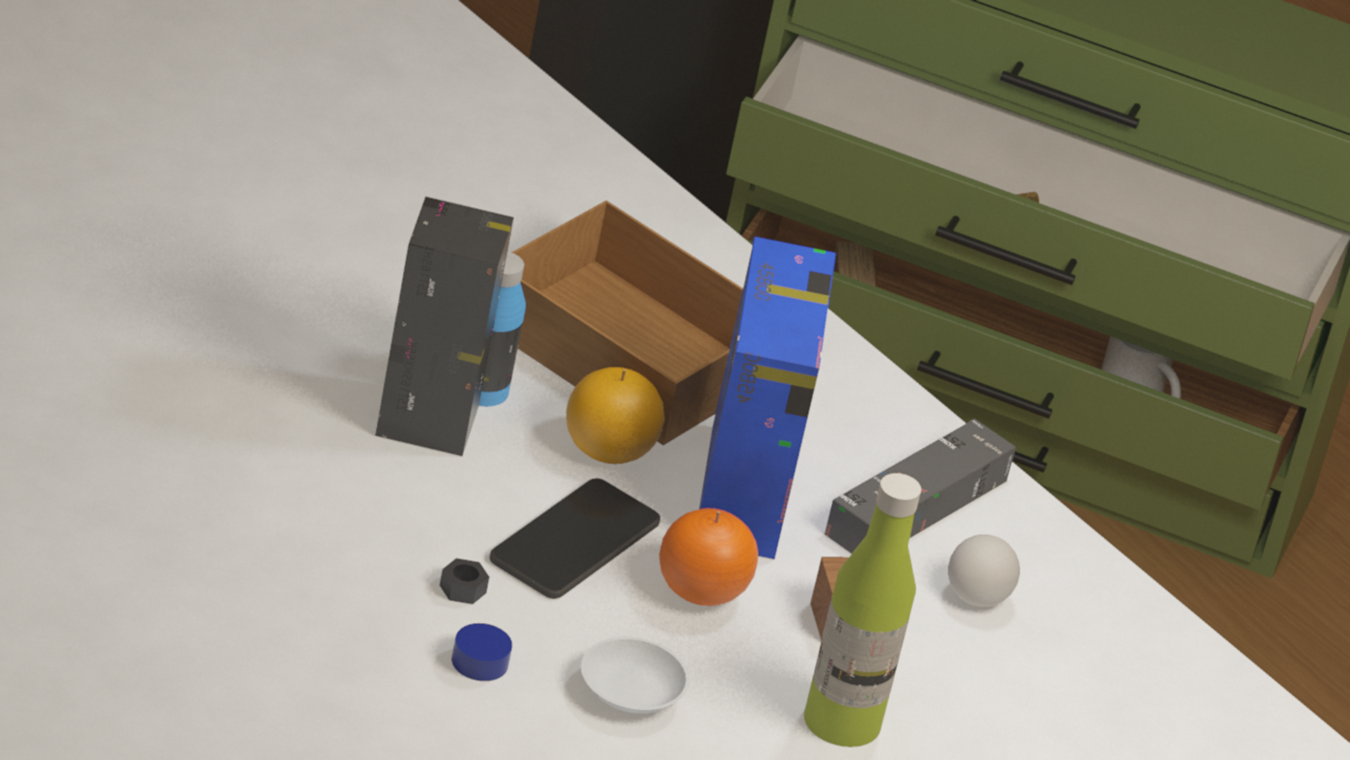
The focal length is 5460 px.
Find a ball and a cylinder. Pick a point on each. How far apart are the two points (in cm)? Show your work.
Ball: at (984, 570), depth ≈ 424.9 cm
Cylinder: at (481, 652), depth ≈ 410.9 cm
Difference in the image plane ≈ 39.0 cm
Depth difference = 424.9 - 410.9 = 14.0 cm
Distance = √(difference in the image plane² + depth difference²) = √(39.0² + 14.0²) = 41.4 cm
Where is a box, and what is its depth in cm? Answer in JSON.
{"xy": [940, 477], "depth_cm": 434.6}
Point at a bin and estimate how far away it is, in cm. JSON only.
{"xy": [629, 311], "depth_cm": 451.0}
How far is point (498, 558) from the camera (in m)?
4.22
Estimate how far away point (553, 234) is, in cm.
447.9
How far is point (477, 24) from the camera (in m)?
4.81
